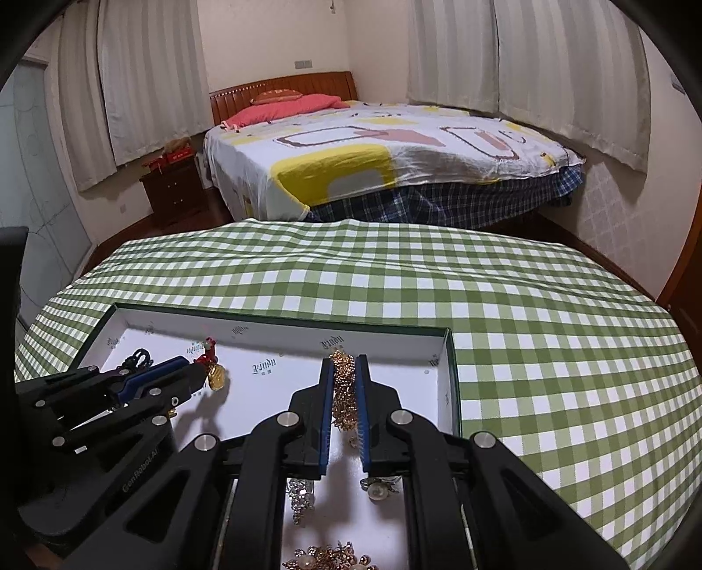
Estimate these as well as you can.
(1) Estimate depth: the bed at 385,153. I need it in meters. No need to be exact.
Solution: roughly 0.42 m
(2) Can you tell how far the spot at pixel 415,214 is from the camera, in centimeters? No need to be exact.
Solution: roughly 50 cm
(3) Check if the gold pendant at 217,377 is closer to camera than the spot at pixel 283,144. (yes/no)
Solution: yes
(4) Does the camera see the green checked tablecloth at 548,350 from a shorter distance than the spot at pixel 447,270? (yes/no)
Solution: yes
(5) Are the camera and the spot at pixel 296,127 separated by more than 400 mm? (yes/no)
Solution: yes
